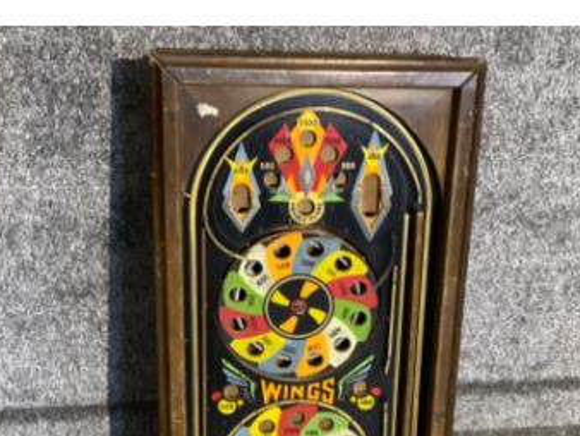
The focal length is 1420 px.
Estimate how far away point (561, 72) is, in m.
1.711
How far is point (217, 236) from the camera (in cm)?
147.9
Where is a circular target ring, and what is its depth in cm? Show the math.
Position in the image: (297, 304)
Opposite edges: (223, 332), (373, 275)
Apparent span = sqrt((373 - 223)^2 + (332 - 275)^2) = 160 px
Actual span ≈ 17.2 cm
Distance = focal length * actual span / apparent span = 1420 * 17.2 / 160 = 152.7 cm
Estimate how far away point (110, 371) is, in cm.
183.1
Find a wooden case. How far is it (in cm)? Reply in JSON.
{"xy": [417, 313], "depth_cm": 154.2}
